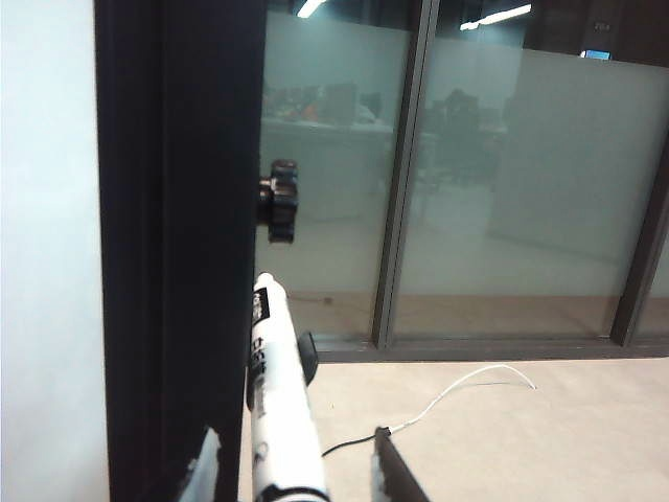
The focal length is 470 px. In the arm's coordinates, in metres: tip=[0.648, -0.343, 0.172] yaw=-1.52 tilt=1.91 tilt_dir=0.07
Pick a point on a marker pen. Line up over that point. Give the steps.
Marker pen: pixel (279, 418)
Going straight down, the gripper lands at: (294, 455)
Gap right in the picture ≈ -0.004 m
Gap up in the picture ≈ 0.011 m
Picture right, in the arm's axes = (cos(yaw), sin(yaw)) = (cos(-1.52), sin(-1.52)) = (0.051, -0.999)
Picture up, in the arm's axes = (-sin(yaw), cos(yaw)) = (0.999, 0.051)
Move = gap right × picture right + gap up × picture up = -0.004 × (0.051, -0.999) + 0.011 × (0.999, 0.051) = (0.011, 0.005) m
New position = tip + move = (0.648, -0.343) + (0.011, 0.005) = (0.659, -0.338) m
Distance to move = √(0.011² + 0.005²) = 0.012 m
Lined up before moving (within 0.02 m)? 0.012 < 0.02, so yes
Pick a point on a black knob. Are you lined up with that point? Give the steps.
Black knob: pixel (279, 198)
Going straight down, the gripper lands at: (294, 455)
Gap right in the picture ≈ -0.010 m
Gap up in the picture ≈ 0.032 m
Picture right, in the arm's axes = (cos(yaw), sin(yaw)) = (cos(-1.52), sin(-1.52)) = (0.051, -0.999)
Picture up, in the arm's axes = (-sin(yaw), cos(yaw)) = (0.999, 0.051)
Move = gap right × picture right + gap up × picture up = -0.010 × (0.051, -0.999) + 0.032 × (0.999, 0.051) = (0.031, 0.012) m
New position = tip + move = (0.648, -0.343) + (0.031, 0.012) = (0.679, -0.331) m
Distance to move = √(0.031² + 0.012²) = 0.033 m
Lined up (within 0.02 m)? 0.033 ≥ 0.02, so no
